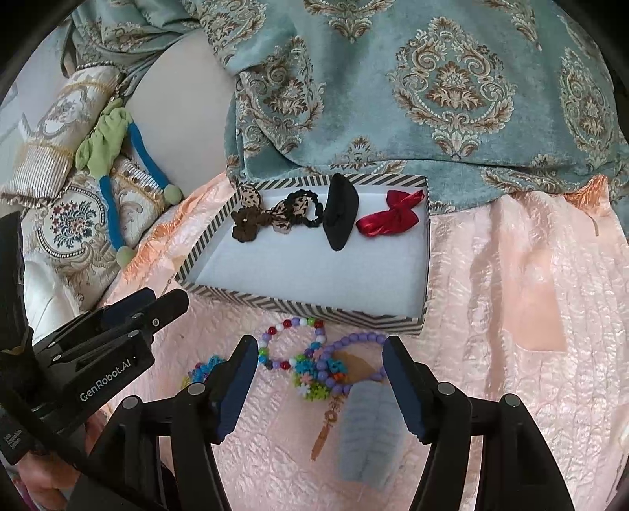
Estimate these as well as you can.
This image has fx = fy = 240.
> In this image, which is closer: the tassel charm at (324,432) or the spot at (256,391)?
The tassel charm at (324,432)
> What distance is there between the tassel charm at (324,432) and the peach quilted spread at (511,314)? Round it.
21 cm
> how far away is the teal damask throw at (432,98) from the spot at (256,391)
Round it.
47 cm
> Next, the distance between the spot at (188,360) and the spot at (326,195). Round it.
32 cm
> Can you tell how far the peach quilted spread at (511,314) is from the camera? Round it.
18 cm
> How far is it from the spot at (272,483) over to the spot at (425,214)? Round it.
34 cm
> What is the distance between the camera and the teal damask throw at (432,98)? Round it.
27 cm
